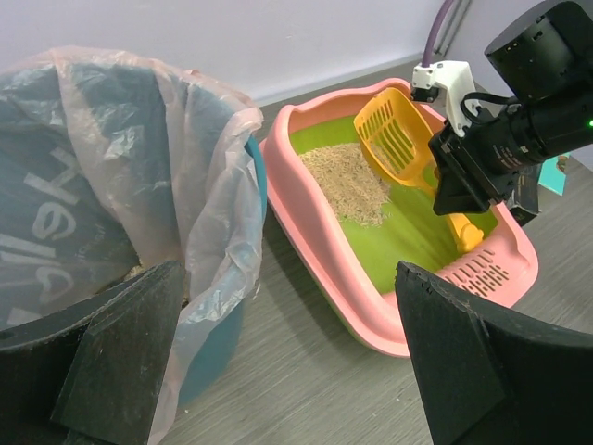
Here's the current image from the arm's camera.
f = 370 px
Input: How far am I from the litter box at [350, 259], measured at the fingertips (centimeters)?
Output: 24.6 centimeters
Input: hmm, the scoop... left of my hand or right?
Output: Right
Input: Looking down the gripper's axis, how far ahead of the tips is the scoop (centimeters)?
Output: 31.5 centimeters
